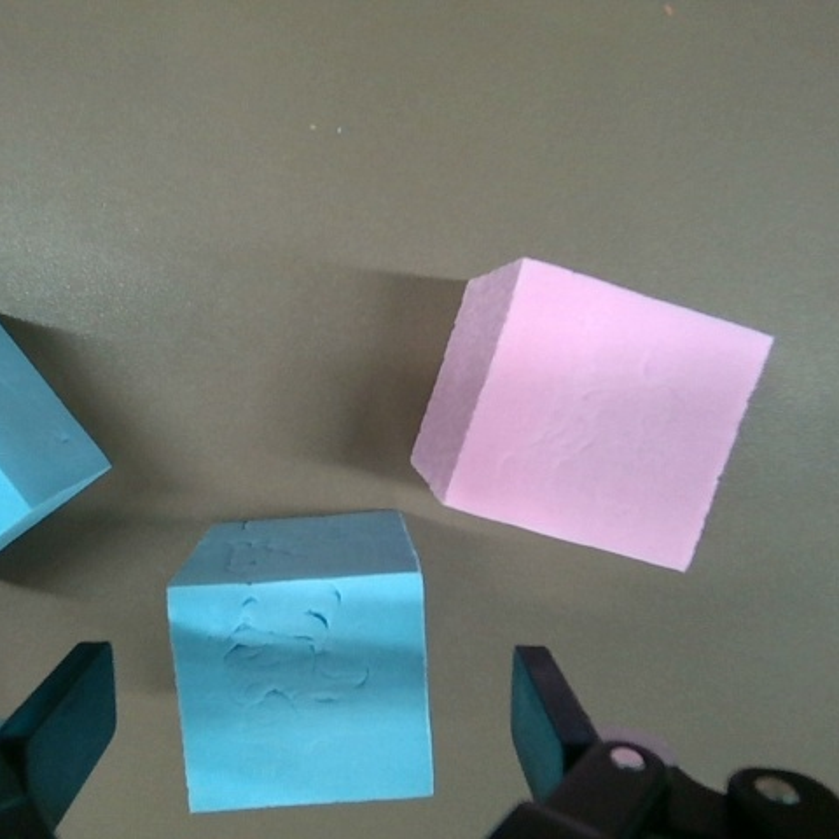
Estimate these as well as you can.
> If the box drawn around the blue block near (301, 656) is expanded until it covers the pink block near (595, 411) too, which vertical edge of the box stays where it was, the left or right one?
left
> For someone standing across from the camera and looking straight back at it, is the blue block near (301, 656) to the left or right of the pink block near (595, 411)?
right
